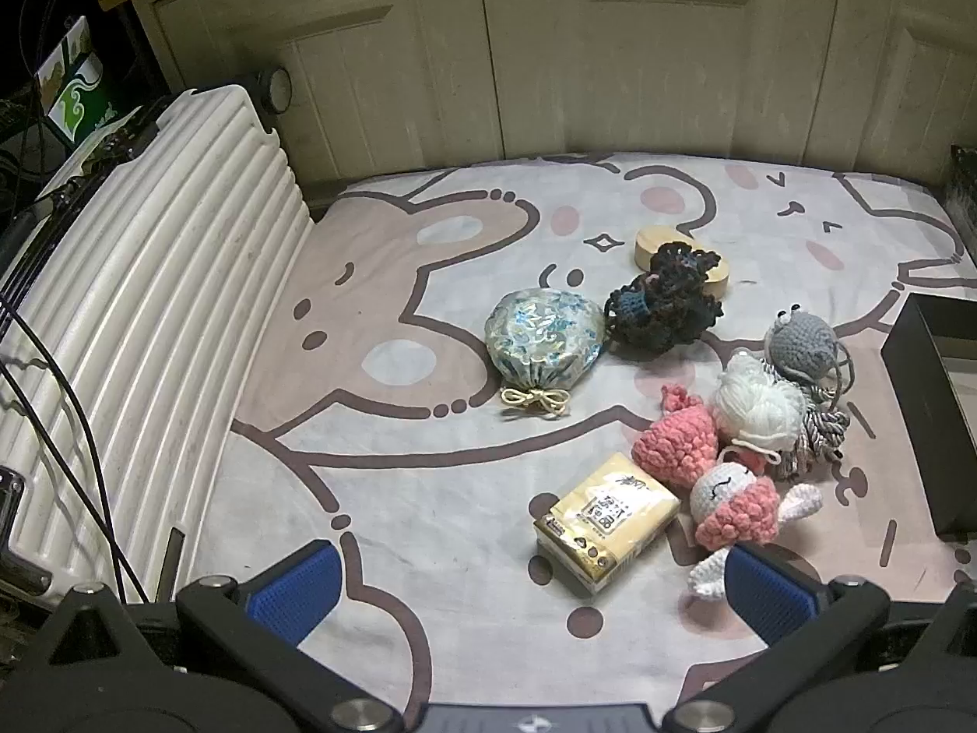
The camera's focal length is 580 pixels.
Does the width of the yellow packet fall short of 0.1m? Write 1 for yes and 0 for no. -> 1
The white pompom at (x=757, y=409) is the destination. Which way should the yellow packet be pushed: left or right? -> right
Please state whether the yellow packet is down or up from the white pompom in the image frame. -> down
